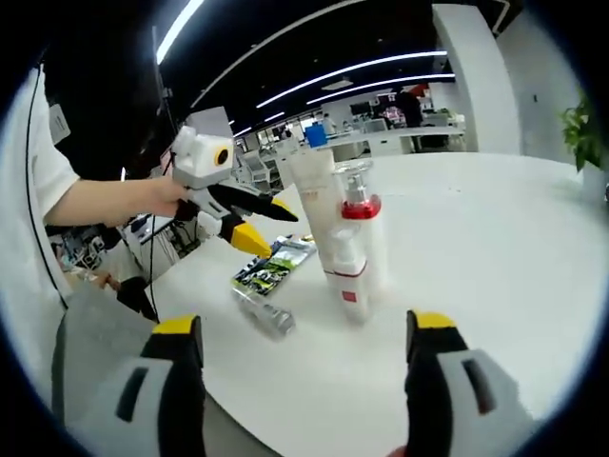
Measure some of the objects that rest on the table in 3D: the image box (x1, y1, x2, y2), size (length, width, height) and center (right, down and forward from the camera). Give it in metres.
- small white bottle: [330, 223, 370, 323]; [0.033, 0.029, 0.116]; [0.049, 0.058, 0.193] m
- clear plastic tube: [233, 285, 295, 338]; [0.135, 0.031, 0.029]; [-0.070, 0.112, 0.266] m

